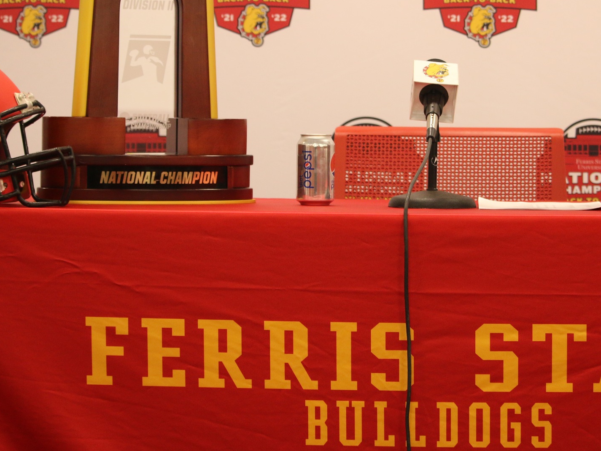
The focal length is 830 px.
The Euclidean distance from the helmet face mask at (17, 164) to the microphone at (434, 93) measures 0.7 m.
The camera sees the microphone at (434, 93) at a depth of 1.4 m.
The z-distance from the camera to the diet pepsi can is 1.5 m.
